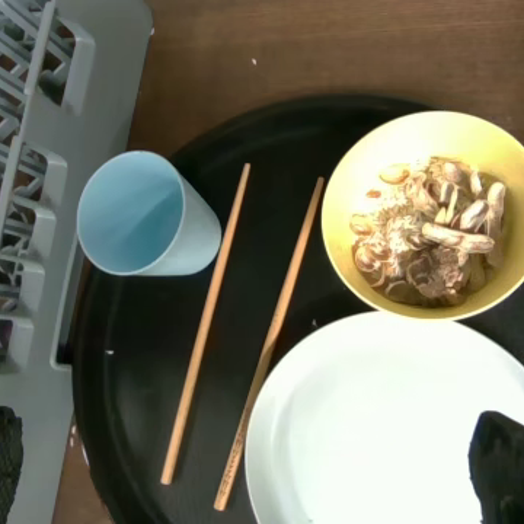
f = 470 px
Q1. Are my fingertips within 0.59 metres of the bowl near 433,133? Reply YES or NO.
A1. YES

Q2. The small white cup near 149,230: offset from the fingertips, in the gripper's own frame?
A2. 0.072 metres to the left; 0.054 metres down; 0.256 metres forward

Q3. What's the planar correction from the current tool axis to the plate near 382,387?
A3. 0.087 metres to the right; 0.126 metres down

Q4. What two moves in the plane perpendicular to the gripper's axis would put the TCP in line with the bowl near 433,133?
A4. 0.112 metres to the right; 0.024 metres up

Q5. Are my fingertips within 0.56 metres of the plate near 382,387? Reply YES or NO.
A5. YES

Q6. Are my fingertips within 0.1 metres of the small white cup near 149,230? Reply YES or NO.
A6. NO

